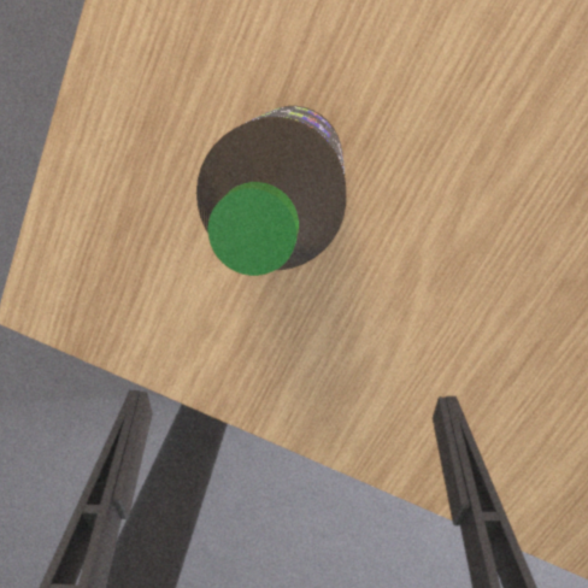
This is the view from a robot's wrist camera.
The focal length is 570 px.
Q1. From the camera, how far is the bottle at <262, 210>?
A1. 18.9 cm

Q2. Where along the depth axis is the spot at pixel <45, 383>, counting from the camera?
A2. 120.2 cm

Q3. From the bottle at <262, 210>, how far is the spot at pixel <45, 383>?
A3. 115.9 cm

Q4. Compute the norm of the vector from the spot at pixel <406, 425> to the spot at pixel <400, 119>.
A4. 22.8 cm

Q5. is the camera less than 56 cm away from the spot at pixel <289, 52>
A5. Yes

